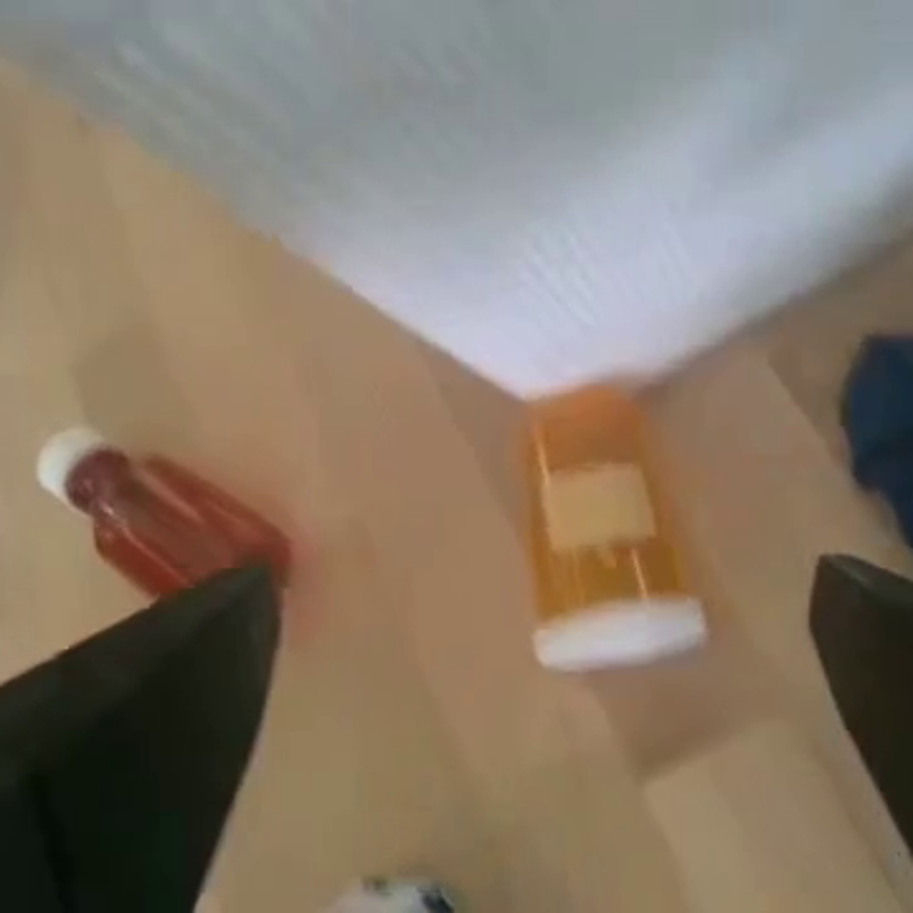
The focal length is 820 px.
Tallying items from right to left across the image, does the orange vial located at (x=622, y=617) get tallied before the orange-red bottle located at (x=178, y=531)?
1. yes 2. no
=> 1. yes
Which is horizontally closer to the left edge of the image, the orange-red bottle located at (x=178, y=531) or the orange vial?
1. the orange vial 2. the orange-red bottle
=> 2. the orange-red bottle
